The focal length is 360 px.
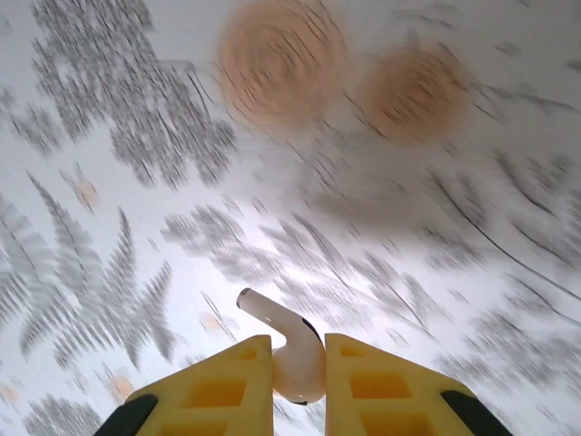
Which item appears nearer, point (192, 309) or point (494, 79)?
point (494, 79)

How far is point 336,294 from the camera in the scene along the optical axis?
0.436ft

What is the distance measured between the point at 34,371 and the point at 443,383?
21.1cm

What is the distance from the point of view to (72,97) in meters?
0.130

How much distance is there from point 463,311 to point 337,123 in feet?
0.258

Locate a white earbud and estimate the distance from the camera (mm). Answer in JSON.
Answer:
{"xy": [272, 320], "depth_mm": 98}

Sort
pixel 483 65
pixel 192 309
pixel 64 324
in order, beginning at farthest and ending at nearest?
pixel 64 324 > pixel 192 309 > pixel 483 65

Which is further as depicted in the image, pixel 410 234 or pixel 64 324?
pixel 64 324

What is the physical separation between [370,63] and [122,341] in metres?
0.159

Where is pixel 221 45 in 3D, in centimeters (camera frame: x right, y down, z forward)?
(-2.3, -5.5, 11.3)

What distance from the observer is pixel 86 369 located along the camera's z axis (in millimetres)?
177

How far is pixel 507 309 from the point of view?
12.1cm

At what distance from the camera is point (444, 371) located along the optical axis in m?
0.134

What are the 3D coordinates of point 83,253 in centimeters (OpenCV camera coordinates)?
(-9.1, 1.6, 15.3)

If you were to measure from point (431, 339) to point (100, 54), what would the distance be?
157 millimetres

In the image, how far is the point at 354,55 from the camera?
10.6 centimetres

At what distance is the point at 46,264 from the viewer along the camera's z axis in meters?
0.160

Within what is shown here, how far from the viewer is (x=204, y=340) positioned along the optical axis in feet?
0.504
